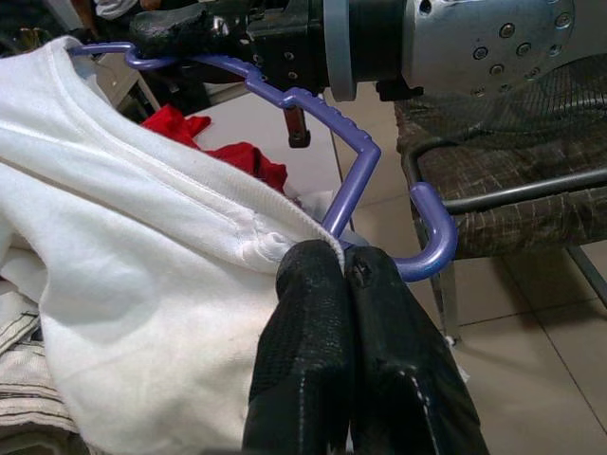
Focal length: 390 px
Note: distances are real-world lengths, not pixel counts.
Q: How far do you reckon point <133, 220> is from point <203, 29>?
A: 4.4 in
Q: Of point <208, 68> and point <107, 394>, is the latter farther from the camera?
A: no
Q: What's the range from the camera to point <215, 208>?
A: 4.3 in
